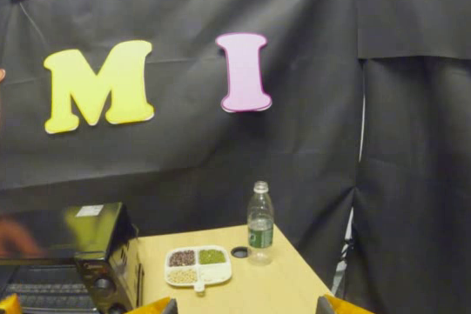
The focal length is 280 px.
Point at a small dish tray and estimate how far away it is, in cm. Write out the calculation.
Position in the image: (186, 268)
Endpoints: (165, 269), (230, 263)
Size in the image = sqrt((230 - 165)**2 + (269 - 263)**2) = 65 px
True size ~ 15.2 cm
Depth = focal length * true size / size in the image = 280 * 15.2 / 65 = 65.5 cm
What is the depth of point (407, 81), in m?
0.701
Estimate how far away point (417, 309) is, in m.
0.733
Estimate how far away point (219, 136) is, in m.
0.859
